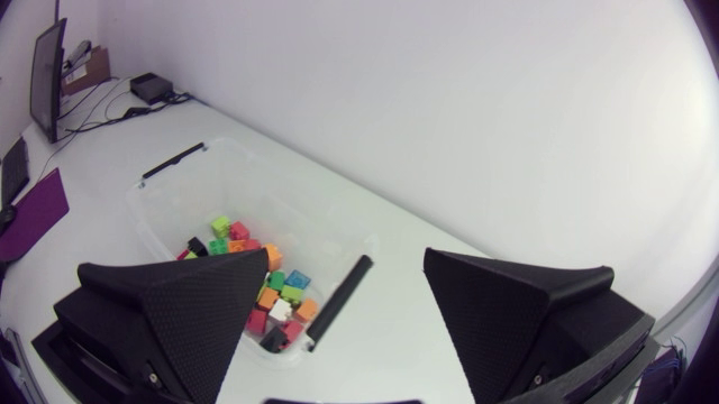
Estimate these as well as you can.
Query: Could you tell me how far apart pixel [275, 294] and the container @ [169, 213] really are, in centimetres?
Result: 19.7 centimetres
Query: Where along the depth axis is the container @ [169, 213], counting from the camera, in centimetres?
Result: 30.4 centimetres
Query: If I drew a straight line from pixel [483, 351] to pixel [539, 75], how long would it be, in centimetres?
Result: 46.1 centimetres
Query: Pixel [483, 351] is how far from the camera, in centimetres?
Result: 6.2 centimetres
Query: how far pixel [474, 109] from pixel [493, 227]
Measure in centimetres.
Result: 27.9 centimetres
